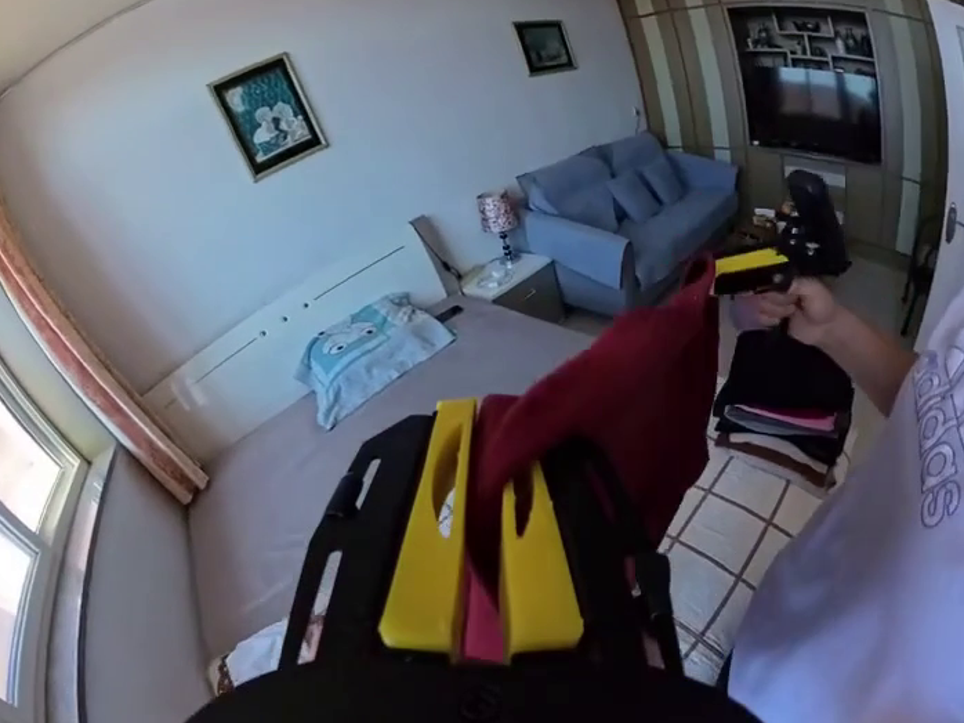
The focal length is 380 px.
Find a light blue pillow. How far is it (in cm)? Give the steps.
Position in the image: (355, 360)
Endpoints: (312, 390), (422, 311)
Size in pixels = √((422 − 312)² + (390 − 311)²) = 135 px
Real size ≈ 77.1 cm
Distance = focal length × real size ÷ size in pixels = 380 × 77.1 ÷ 135 = 217.0 cm
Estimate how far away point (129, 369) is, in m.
1.70
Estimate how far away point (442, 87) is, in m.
2.09
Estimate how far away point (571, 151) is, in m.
2.84
